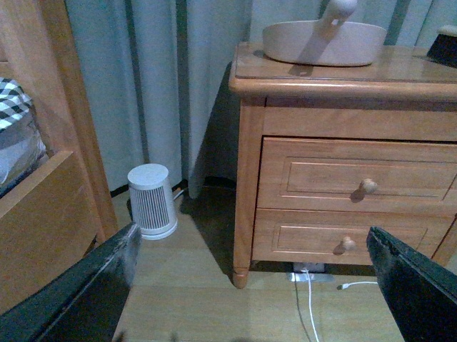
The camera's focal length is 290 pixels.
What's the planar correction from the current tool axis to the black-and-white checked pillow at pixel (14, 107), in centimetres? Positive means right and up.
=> -28.7, -3.8
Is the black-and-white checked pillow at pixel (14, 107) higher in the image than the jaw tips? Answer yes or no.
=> yes
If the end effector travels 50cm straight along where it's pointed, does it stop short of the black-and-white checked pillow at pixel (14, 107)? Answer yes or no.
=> no
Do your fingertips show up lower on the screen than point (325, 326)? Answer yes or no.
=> no
